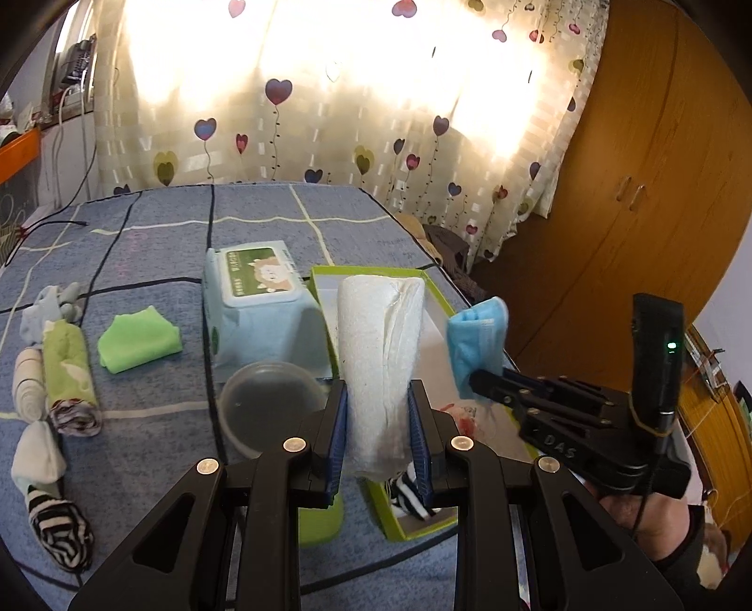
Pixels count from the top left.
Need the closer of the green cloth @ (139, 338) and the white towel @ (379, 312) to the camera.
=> Closer: the white towel
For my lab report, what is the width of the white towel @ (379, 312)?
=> Around 2.9 centimeters, I'd say.
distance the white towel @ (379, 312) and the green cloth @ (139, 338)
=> Somewhere around 23.0 centimeters.
